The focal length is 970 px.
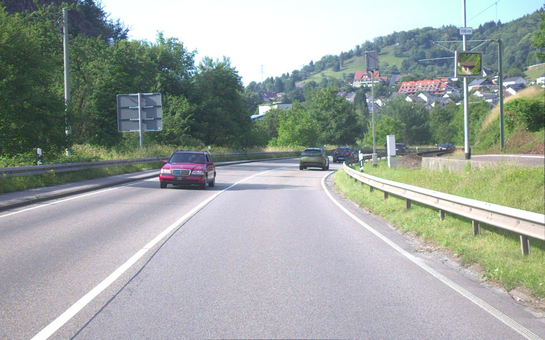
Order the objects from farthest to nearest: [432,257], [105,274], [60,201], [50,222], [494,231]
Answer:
1. [60,201]
2. [50,222]
3. [494,231]
4. [432,257]
5. [105,274]

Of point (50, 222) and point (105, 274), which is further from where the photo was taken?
point (50, 222)

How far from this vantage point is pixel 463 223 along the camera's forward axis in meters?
16.1

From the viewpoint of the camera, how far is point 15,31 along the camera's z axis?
1417 inches

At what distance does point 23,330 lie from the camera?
801 centimetres

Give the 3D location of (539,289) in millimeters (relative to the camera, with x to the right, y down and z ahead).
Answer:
(2695, 1228, 9767)

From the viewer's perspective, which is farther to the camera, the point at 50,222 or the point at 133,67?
the point at 133,67

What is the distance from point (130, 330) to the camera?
803cm

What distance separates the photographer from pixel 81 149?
141 feet

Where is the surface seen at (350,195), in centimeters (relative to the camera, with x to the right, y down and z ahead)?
(251, 90, 3047)

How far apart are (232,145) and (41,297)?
6783 cm

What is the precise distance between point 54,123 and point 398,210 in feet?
68.9

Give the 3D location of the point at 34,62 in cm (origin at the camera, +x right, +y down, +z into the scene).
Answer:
(-945, -417, 3895)

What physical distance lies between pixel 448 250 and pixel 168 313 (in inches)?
254

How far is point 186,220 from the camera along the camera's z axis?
1953cm

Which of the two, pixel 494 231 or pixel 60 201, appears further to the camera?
pixel 60 201

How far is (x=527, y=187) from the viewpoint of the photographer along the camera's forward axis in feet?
55.6

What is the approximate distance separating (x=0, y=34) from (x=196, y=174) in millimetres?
9036

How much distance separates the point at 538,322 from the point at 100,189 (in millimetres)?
23892

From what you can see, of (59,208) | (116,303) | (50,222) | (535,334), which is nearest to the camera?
(535,334)

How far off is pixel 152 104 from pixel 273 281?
4892 cm

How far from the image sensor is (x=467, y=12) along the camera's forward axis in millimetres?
25816

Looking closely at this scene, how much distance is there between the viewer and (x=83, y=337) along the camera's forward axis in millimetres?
7719
